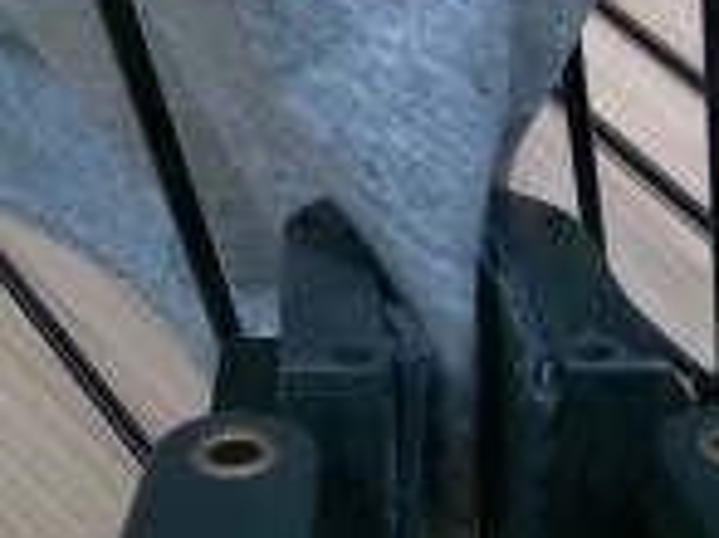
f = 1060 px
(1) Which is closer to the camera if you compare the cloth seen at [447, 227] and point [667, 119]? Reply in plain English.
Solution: Between point [667, 119] and the cloth seen at [447, 227], the nearer to the camera turns out to be the cloth seen at [447, 227].
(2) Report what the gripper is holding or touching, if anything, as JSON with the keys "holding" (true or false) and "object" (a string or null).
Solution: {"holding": true, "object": "grey fabric"}
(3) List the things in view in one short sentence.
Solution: A dark two-fingered gripper, grey fabric, thin black bars and a pale wood-grain surface are in view.
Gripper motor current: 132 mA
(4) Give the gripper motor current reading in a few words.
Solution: 132 mA
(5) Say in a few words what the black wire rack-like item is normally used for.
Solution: Holding or storing things
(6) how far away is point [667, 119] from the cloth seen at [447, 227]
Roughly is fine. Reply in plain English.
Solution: Measured in 3D, the distance from the cloth seen at [447, 227] to point [667, 119] is 7 inches.
